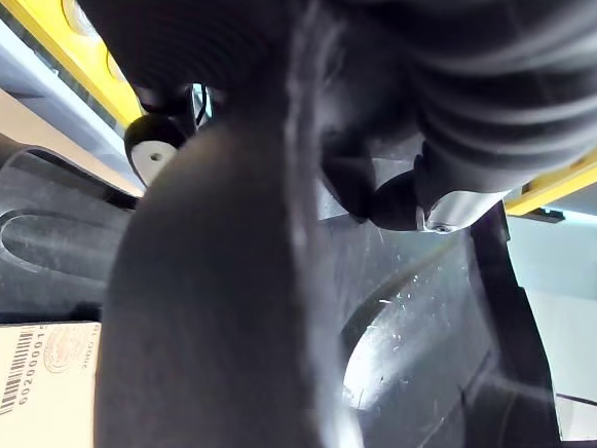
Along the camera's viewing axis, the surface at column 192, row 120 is 92mm out.
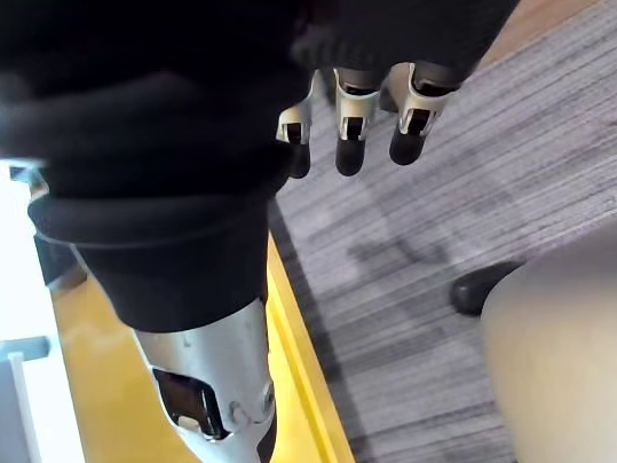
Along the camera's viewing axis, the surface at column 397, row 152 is 203mm out.
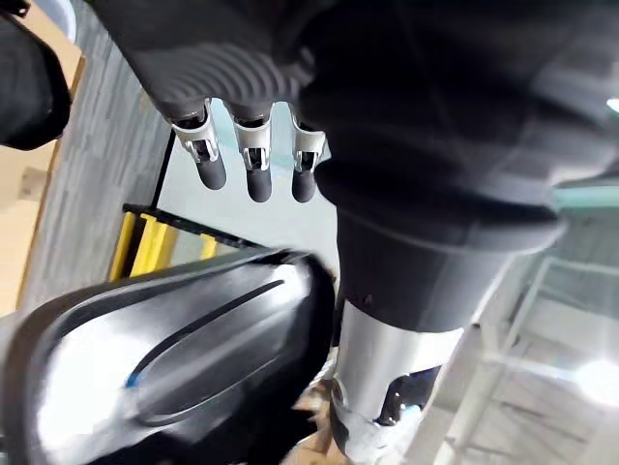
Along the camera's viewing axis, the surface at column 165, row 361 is 116mm out.
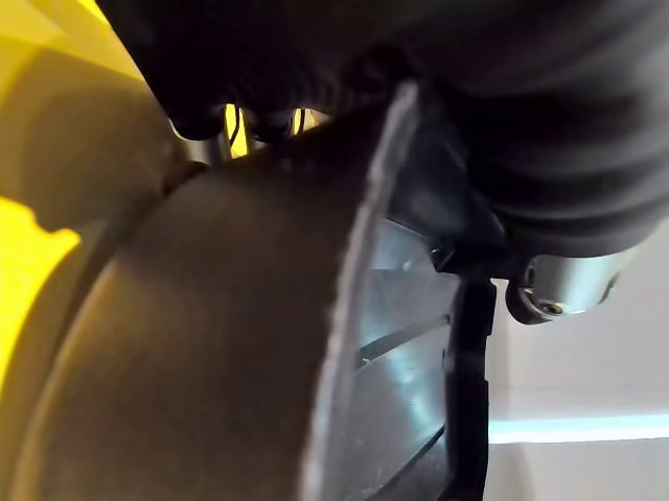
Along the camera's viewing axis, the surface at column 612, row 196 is 69mm out.
